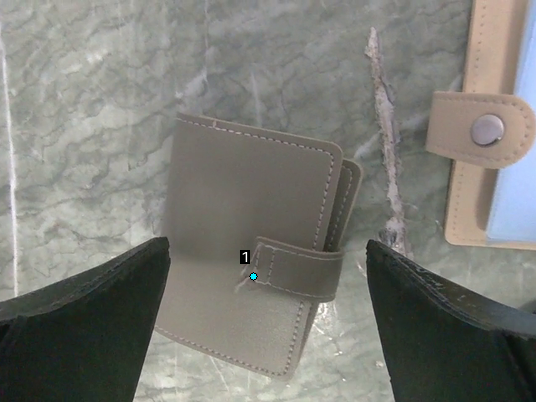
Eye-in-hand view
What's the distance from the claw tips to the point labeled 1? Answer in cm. 1.4 cm.
